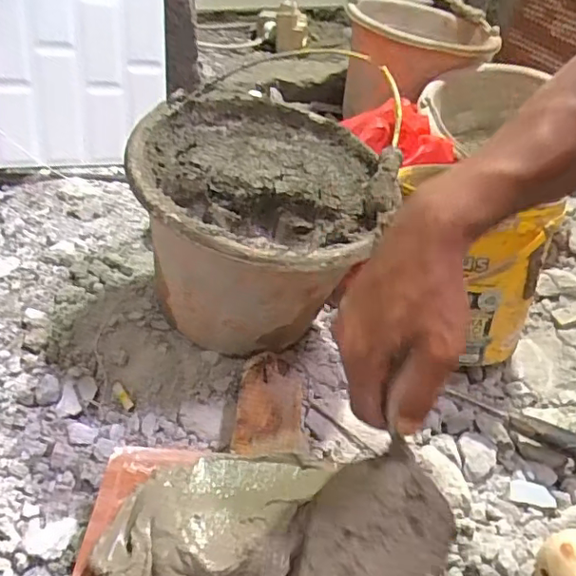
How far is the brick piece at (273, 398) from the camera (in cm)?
54.3
